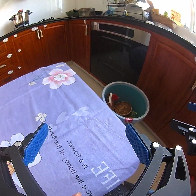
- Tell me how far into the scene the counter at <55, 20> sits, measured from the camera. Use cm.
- about 83.8 centimetres
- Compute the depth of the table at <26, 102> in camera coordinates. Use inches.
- about 11.6 inches
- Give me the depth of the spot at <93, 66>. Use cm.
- about 104.6 centimetres
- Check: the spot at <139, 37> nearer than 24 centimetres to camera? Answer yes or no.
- no
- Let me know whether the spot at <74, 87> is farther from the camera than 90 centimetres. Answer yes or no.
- no
